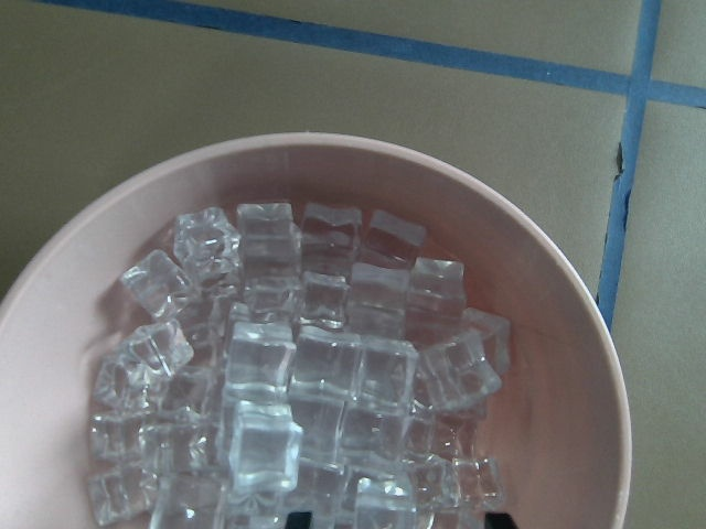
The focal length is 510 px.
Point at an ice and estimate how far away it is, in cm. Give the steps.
Position in the image: (121, 493)
Opposite edges: (91, 500), (157, 484)
Apparent size = sqrt((157 - 91)^2 + (500 - 484)^2) = 68 px
Physical size: about 2.5 cm
Depth = focal length * physical size / apparent size = 510 * 2.5 / 68 = 18.8 cm
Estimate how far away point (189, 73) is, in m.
0.236
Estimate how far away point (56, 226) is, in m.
0.236
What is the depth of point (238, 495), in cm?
19.4
